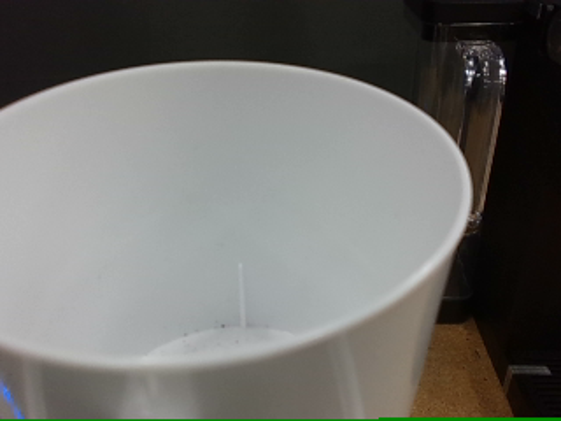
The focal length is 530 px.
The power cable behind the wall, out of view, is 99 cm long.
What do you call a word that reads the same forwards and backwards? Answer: A palindrome
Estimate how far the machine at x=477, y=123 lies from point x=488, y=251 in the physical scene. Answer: 0.14 metres
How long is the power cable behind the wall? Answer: The power cable behind the wall is 99 cm long.
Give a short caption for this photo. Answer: White container near a dark appliance
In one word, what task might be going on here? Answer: Inspecting
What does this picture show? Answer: A large white round container, open at the top and nearly empty, stands in front of a dark appliance with a clear handled part on a brown surface.
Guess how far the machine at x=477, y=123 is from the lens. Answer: 0.41 metres
